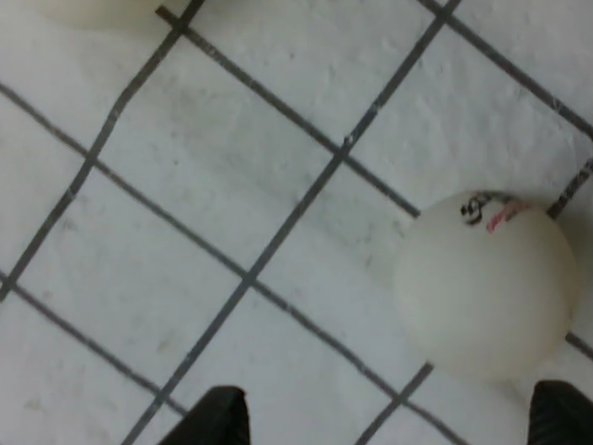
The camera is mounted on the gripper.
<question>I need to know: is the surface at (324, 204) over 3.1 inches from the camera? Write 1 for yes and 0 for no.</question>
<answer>1</answer>
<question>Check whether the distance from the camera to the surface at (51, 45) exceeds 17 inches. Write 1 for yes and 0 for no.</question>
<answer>0</answer>
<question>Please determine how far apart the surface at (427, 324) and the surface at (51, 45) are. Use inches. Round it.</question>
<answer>4 inches</answer>
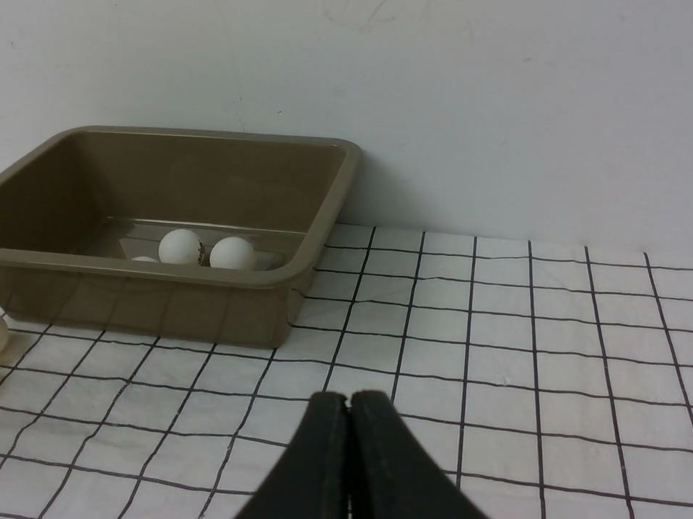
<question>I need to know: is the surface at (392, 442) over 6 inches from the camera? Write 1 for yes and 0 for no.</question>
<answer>0</answer>
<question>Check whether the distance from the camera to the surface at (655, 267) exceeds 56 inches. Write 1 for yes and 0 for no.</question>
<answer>0</answer>
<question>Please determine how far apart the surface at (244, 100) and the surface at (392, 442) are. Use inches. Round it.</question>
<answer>22 inches</answer>
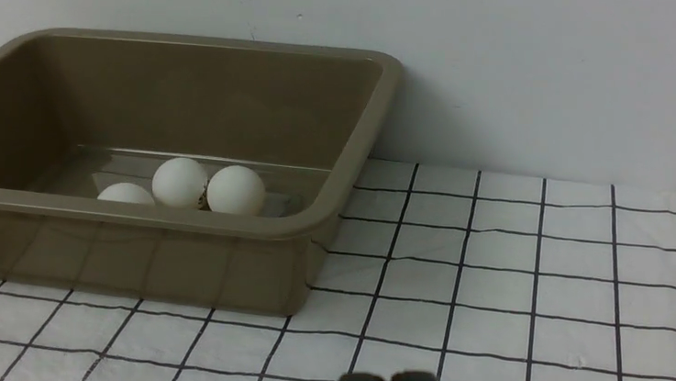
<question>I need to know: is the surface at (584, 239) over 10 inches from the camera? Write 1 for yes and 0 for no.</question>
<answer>1</answer>
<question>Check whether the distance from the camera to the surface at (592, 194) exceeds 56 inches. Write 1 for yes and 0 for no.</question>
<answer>0</answer>
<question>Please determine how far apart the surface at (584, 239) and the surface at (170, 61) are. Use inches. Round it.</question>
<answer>13 inches</answer>
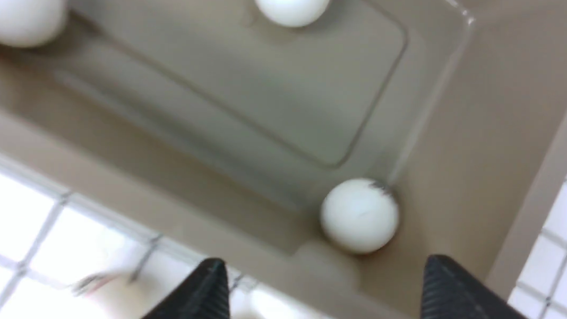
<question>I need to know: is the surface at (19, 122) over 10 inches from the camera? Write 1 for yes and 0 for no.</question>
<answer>0</answer>
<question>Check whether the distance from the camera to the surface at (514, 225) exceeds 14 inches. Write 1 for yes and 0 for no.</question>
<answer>0</answer>
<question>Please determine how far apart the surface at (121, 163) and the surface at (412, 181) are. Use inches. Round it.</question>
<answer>6 inches</answer>
